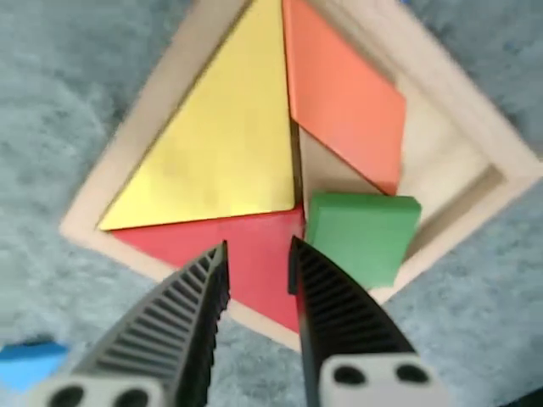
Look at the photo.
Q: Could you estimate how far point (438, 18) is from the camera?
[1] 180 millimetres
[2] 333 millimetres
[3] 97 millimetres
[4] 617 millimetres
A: 3
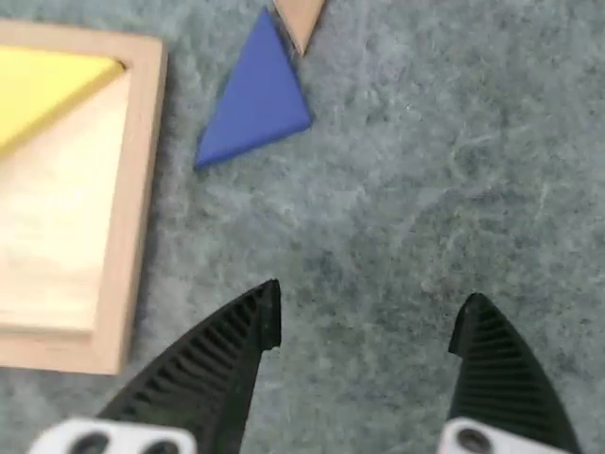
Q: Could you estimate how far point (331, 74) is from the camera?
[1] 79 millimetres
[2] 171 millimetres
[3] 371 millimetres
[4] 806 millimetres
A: 2
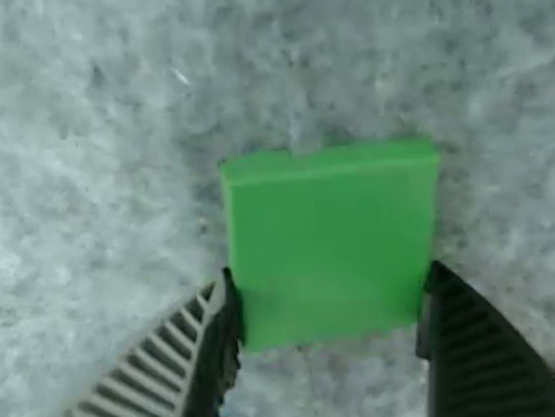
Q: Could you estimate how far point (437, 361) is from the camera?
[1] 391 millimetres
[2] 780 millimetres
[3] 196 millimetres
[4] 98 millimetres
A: 4
